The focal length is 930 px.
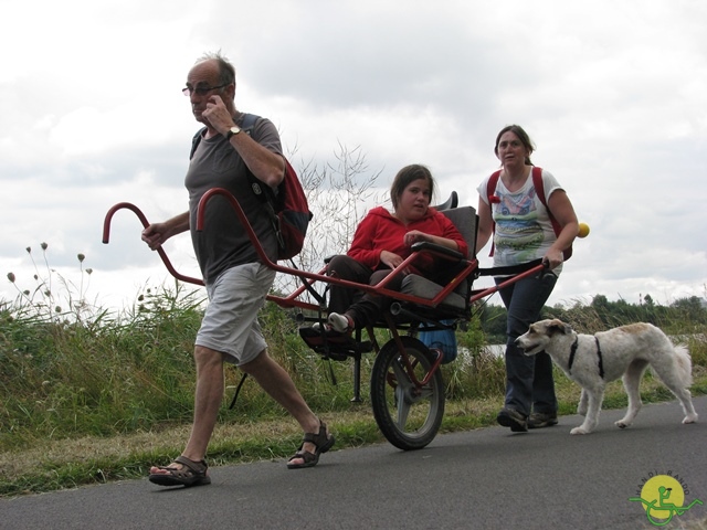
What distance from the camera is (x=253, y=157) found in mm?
4926

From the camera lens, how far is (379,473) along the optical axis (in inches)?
198

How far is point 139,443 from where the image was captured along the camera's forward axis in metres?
6.45

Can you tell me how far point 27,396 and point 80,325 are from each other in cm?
125

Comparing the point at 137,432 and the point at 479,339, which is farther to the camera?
the point at 479,339

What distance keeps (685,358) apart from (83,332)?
18.0ft

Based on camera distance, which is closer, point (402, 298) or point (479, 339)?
point (402, 298)

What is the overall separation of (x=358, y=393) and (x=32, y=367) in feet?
12.8

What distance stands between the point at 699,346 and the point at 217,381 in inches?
376

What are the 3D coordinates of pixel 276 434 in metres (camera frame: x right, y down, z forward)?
(-0.54, 1.20, 6.62)

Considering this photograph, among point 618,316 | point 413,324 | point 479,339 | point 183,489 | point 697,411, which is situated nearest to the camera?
point 183,489

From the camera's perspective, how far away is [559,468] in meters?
4.88

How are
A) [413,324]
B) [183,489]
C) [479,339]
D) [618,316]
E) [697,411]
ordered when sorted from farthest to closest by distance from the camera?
[618,316] → [479,339] → [697,411] → [413,324] → [183,489]

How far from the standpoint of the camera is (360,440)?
6.46 metres

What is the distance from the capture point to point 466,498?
165 inches

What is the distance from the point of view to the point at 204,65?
5285 millimetres

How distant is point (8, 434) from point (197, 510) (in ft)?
11.3

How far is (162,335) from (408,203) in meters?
3.88

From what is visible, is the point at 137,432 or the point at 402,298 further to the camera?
the point at 137,432

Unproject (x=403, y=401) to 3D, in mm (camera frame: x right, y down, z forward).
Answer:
(329, 892, 6113)

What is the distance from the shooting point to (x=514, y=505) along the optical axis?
158 inches

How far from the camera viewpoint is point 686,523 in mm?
3451

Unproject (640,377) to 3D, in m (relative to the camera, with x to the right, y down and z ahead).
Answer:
(2.28, 0.89, 7.42)
